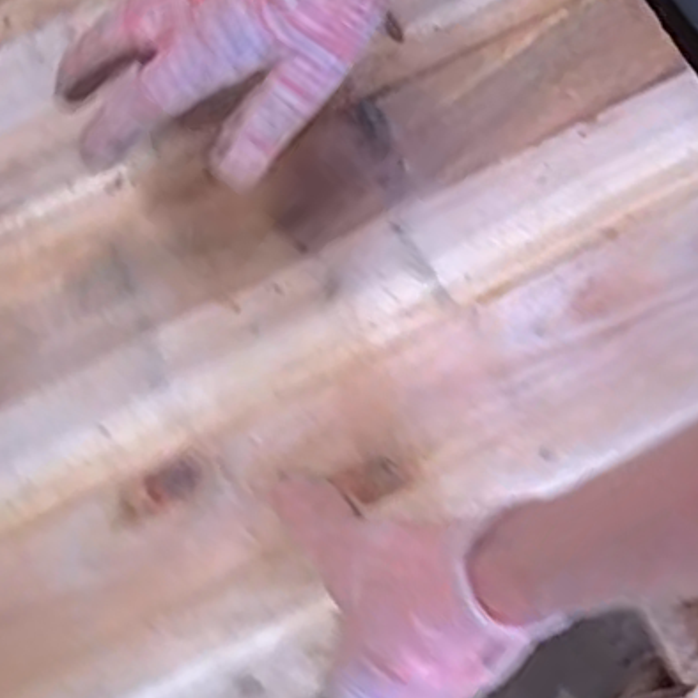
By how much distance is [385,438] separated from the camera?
0.49 metres

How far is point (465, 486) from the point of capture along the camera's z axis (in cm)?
48.5

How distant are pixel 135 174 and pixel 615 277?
0.25 meters

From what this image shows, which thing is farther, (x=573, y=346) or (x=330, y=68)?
(x=573, y=346)

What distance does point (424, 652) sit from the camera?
1.365ft

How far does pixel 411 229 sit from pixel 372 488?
129 mm

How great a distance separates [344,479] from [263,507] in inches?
1.61

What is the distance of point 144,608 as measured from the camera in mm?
486

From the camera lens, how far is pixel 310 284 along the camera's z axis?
50.0cm

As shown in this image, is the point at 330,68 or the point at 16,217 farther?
the point at 16,217

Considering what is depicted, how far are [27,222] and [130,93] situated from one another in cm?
12.3

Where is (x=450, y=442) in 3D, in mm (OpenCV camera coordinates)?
(49, 42, 487)

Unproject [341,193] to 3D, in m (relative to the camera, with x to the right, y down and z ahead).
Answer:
(-0.004, -0.081, 0.506)

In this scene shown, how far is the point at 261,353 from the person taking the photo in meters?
0.50

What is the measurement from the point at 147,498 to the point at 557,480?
0.20 m

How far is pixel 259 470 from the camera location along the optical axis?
49.0 cm

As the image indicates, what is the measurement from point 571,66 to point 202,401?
0.849 feet

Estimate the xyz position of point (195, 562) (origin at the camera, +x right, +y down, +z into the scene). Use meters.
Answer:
(-0.073, 0.098, 0.487)

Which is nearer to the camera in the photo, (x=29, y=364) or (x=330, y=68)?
(x=330, y=68)

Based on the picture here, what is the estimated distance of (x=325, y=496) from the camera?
46.8 centimetres

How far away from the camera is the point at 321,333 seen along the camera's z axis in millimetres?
496
